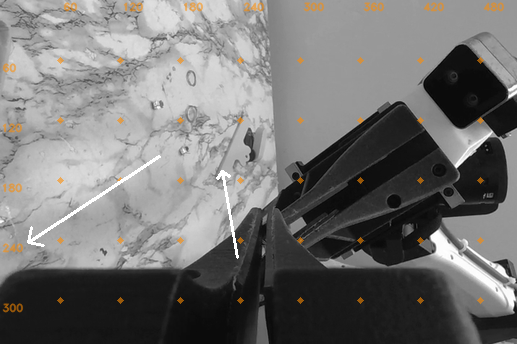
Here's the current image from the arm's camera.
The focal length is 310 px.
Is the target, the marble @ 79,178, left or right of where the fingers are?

Left.

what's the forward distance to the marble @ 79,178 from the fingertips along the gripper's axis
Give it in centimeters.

9.2 centimeters.

